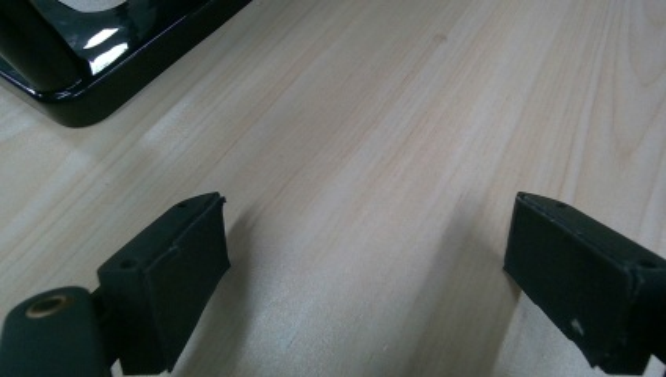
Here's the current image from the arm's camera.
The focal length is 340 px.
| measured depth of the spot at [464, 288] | 9.9 cm |
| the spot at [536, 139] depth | 12.3 cm |
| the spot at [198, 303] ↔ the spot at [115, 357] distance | 1.8 cm |
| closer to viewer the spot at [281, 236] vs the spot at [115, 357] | the spot at [115, 357] |
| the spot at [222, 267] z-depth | 9.3 cm |
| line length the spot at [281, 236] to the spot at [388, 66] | 8.3 cm |
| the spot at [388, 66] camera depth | 14.0 cm |
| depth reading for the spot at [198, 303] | 7.7 cm |
